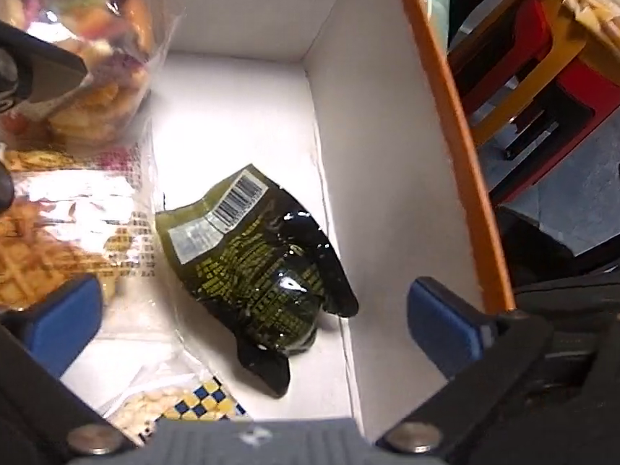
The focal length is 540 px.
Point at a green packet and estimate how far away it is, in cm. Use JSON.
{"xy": [247, 252], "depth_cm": 23.8}
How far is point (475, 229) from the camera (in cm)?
16.5
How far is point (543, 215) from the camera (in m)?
1.322
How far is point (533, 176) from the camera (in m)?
1.108
